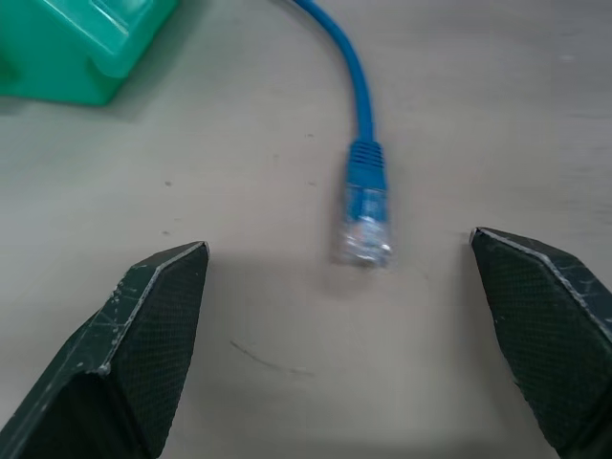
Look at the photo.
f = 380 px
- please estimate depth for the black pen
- I don't see any black pen in this image.
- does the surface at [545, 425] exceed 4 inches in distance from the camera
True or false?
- False.
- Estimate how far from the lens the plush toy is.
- I can't answer that: there isn't a plush toy in the photo.
